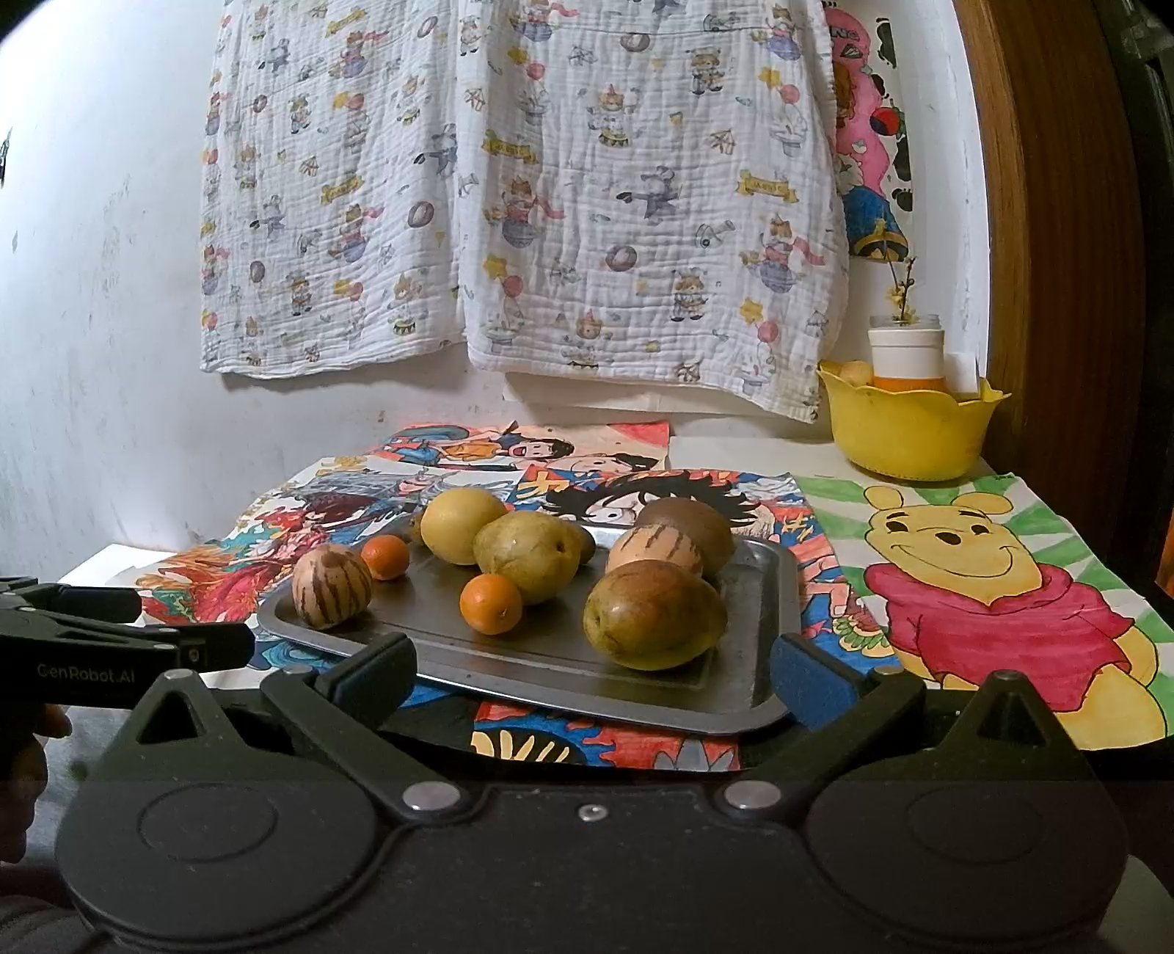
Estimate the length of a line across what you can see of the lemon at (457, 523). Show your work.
Actual span ≈ 5.5 cm
Opposite edges: (437, 557), (479, 488)
Span in pixels = √((479 - 437)² + (557 - 488)²) = 81 px
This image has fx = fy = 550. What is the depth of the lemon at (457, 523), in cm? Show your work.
Distance = focal length · actual span / span in pixels = 550 · 5.5 / 81 = 37.3 cm
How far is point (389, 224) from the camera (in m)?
0.62
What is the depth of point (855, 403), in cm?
48.1
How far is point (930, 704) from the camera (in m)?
0.08
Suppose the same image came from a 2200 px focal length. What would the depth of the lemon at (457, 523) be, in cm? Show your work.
Distance = focal length · actual span / span in pixels = 2200 · 5.5 / 81 = 149.4 cm
